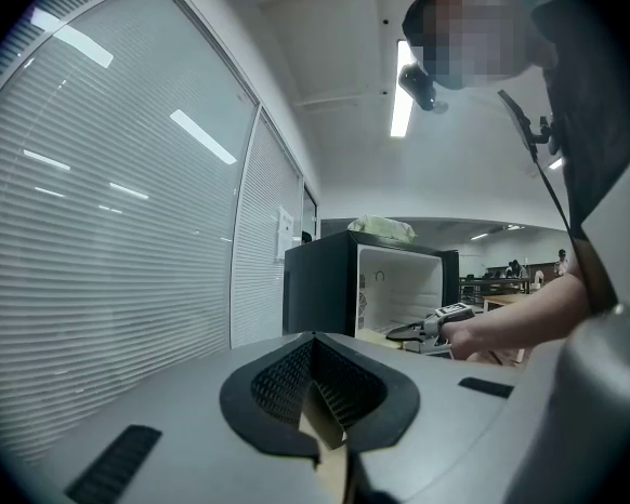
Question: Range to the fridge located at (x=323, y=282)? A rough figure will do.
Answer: 32 centimetres

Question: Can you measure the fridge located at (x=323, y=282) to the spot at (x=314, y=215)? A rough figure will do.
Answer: 270 centimetres

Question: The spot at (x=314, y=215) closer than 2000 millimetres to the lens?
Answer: no

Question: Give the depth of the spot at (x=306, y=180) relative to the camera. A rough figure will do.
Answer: 220 centimetres

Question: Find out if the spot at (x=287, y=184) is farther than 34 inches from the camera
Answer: yes

